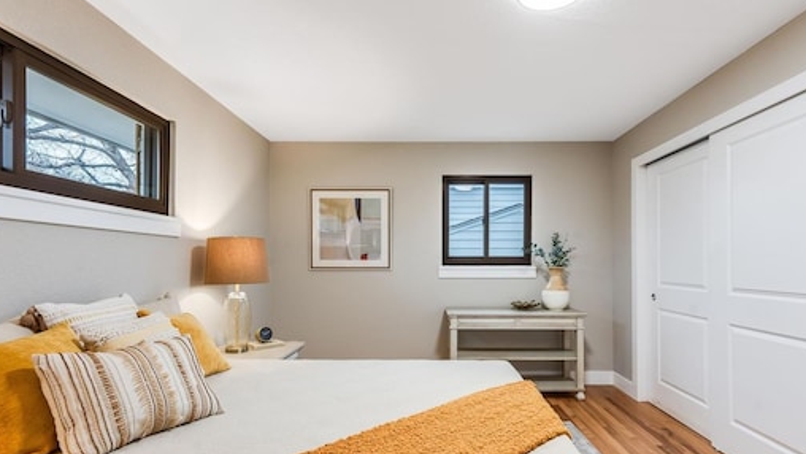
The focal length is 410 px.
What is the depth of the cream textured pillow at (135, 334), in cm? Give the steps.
Opposite edges: (81, 342), (172, 323)
Real size ~ 37.8 cm
Size in the image = sqrt((172 - 81)**2 + (342 - 323)**2) = 93 px
Depth = focal length * real size / size in the image = 410 * 37.8 / 93 = 166.6 cm
